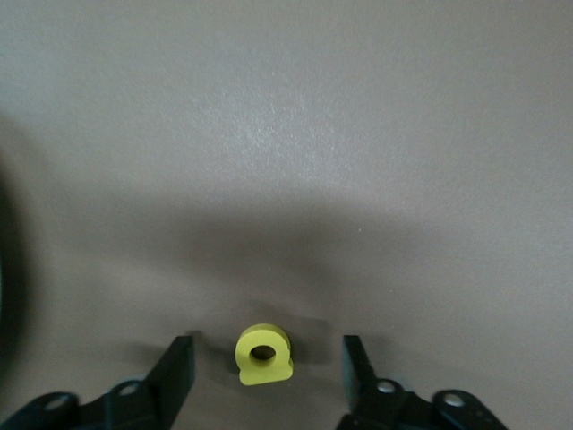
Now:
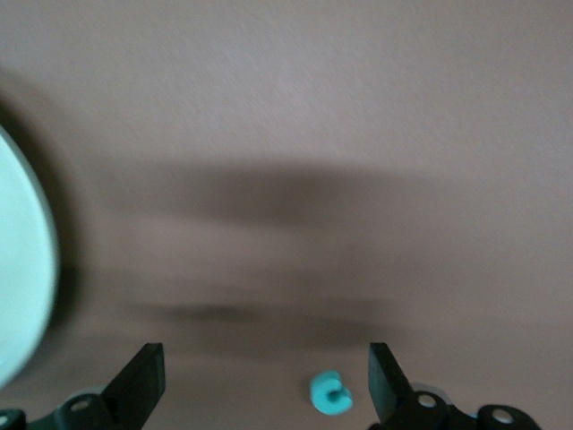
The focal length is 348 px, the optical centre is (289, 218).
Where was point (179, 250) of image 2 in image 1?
[150, 345]
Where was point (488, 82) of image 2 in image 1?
[534, 215]
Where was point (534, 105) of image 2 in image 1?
out of view
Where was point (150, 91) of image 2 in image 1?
[155, 161]
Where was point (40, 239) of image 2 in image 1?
out of view
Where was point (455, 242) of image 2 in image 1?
[476, 387]
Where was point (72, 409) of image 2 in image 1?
on the gripper
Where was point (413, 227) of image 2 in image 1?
[430, 362]
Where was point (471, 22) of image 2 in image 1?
[523, 149]
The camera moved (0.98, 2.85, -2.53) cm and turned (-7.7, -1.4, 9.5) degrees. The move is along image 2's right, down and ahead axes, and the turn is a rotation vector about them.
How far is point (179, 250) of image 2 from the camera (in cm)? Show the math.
In image 1: (150, 345)
Lens distortion: small
With the camera's turn undone = (150, 345) rotated by (7.7, 1.4, -9.5) degrees = (183, 313)
Disparity in y = 313 - 250 = 63 px
Pixels from centre = 313 - 218 = 95 px
Depth = (focal length × move down - pixels from centre × move ahead) / disparity = (348 × 2.85 - 95 × (-2.53)) / 63 = (991.8 - (-240.35)) / 63 = 1232.15 / 63 = 19.6 cm
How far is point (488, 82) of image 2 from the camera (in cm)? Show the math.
In image 1: (534, 215)
Lens distortion: small
With the camera's turn undone = (534, 215) rotated by (7.7, 1.4, -9.5) degrees = (544, 125)
Disparity in x = 544 - 488 = 56 px
Pixels from centre = 544 - 289 = 255 px
Depth = (focal length × move right - pixels from centre × move ahead) / disparity = (348 × 0.98 - 255 × (-2.53)) / 56 = (341.04 - (-645.15)) / 56 = 986.19 / 56 = 17.6 cm
